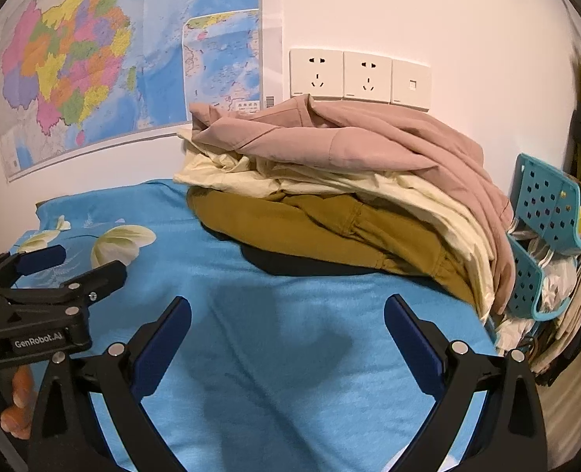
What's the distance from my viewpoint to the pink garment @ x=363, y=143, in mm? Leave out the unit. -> 240
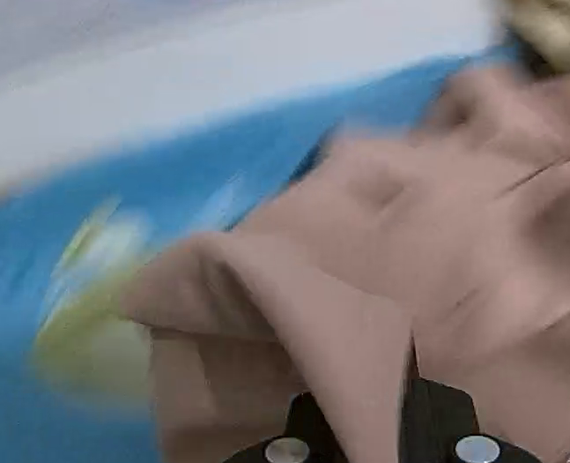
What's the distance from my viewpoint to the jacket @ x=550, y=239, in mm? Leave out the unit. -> 339
